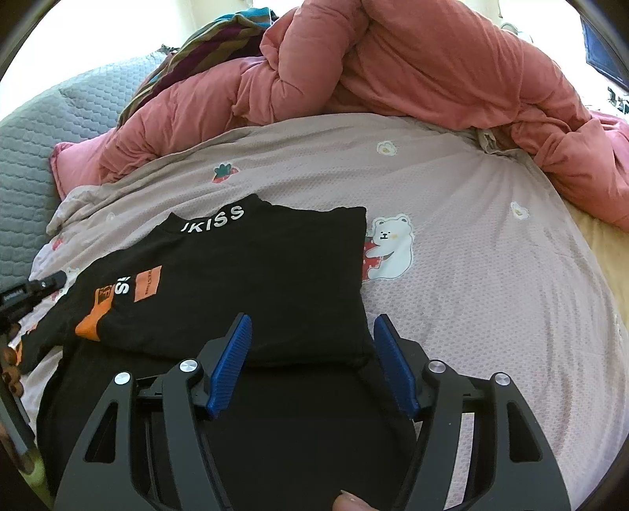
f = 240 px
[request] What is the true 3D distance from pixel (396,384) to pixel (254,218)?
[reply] 25.1 cm.
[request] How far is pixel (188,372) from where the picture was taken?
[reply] 6.9 cm.
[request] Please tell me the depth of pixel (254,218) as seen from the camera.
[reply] 28.8 cm.
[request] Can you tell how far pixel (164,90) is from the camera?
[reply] 41.2 cm.
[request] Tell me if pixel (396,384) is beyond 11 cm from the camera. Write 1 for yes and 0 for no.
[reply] 0
